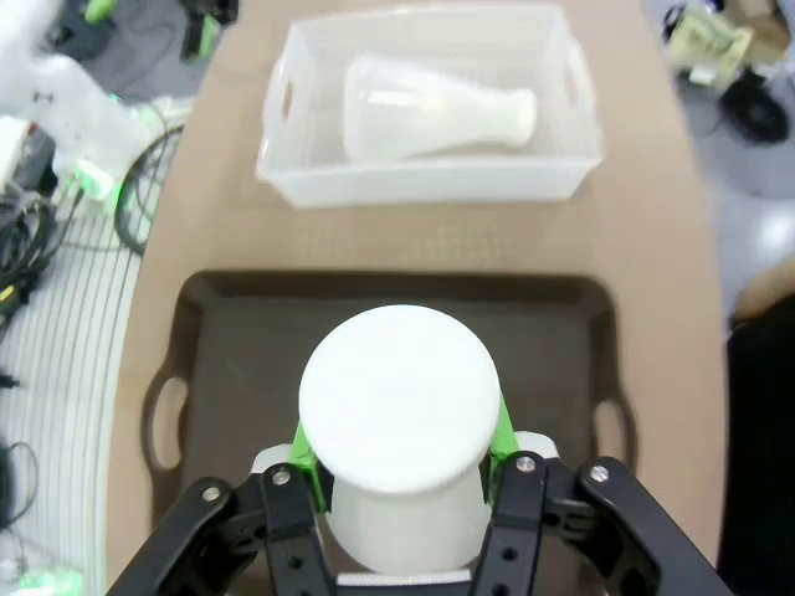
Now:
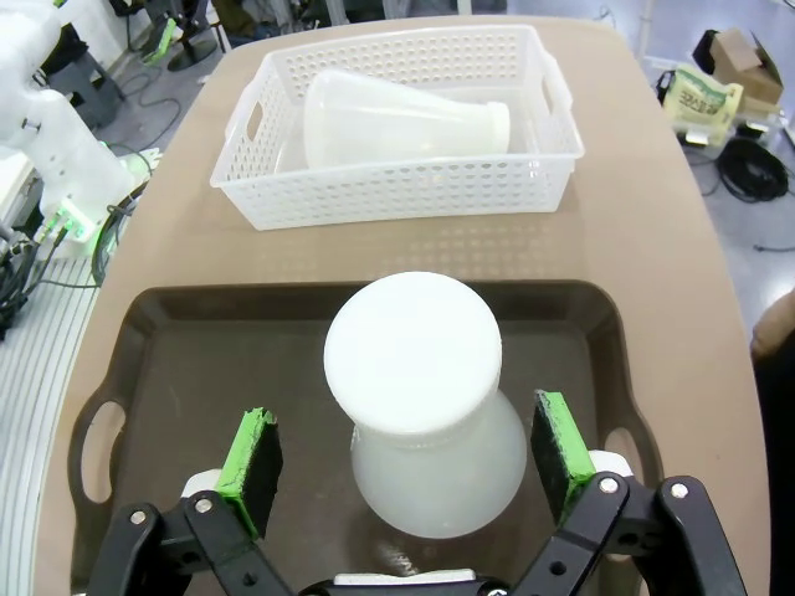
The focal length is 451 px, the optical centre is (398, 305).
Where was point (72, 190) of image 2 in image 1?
[89, 152]
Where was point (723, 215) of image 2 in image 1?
[722, 157]
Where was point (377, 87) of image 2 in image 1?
[409, 80]
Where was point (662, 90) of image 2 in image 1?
[669, 26]
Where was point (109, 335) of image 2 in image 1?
[159, 311]
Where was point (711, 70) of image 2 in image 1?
[720, 7]
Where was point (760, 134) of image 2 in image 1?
[764, 81]
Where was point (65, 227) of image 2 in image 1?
[82, 187]
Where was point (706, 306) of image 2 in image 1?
[692, 296]
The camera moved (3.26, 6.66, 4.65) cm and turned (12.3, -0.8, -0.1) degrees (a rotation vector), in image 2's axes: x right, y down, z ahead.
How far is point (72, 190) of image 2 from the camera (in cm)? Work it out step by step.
Same point in image 1: (89, 152)
Lens distortion: too large to triangulate
Depth ≈ 57.2 cm
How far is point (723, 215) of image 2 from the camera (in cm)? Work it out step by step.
Same point in image 1: (722, 157)
Lens distortion: too large to triangulate
Depth ≈ 129.0 cm
